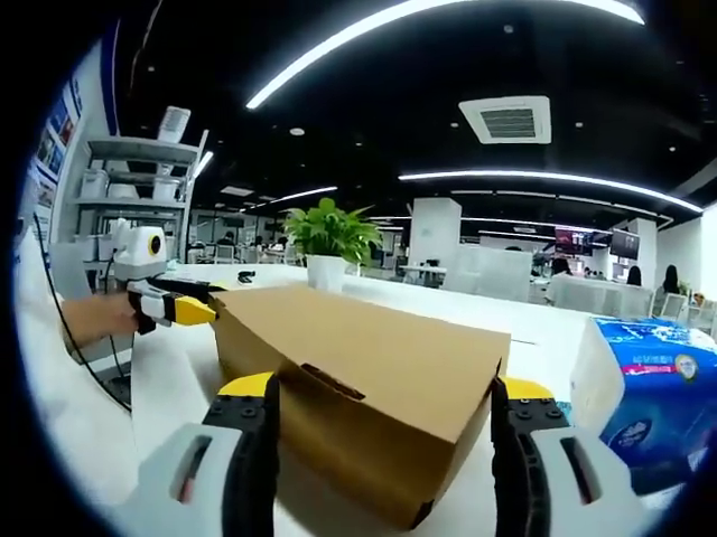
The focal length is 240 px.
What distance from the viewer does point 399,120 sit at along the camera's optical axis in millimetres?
2524

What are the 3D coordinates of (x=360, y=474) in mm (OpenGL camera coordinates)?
(-9, -100, -84)

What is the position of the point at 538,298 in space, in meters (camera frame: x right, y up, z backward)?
(2.006, -0.322, -2.452)

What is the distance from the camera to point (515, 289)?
39.61 inches

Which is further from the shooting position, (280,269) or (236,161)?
(236,161)

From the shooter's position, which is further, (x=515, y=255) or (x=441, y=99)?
(x=441, y=99)

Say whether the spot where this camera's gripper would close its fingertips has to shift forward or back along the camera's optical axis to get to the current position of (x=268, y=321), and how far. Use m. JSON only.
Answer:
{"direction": "forward", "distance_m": 0.035}

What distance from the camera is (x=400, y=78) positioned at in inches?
69.05

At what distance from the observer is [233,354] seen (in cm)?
17.7

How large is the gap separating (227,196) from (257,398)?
6.21 meters

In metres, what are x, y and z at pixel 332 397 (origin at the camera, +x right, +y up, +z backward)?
(-0.020, -0.054, -0.090)

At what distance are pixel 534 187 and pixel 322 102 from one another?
417.9 cm

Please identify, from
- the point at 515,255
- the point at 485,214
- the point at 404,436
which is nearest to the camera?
the point at 404,436

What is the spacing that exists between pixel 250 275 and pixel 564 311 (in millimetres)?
1419

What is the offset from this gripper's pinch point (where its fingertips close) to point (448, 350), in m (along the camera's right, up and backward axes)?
(0.032, 0.007, -0.008)

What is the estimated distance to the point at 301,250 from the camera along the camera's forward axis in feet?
2.82

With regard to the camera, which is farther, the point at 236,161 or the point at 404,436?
the point at 236,161

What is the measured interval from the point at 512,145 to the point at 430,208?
3066 millimetres

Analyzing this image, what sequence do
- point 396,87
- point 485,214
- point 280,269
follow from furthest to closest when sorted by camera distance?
point 485,214, point 396,87, point 280,269

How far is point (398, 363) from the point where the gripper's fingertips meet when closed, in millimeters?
12

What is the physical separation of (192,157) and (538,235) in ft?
21.22

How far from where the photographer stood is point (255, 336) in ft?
0.44

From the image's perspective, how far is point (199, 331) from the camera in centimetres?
30.9

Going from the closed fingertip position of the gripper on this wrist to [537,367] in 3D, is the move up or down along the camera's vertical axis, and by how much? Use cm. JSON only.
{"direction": "down", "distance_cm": 9.8}

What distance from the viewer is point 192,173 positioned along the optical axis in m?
1.53

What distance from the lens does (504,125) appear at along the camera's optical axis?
6.422 feet

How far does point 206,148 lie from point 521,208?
6.78 m
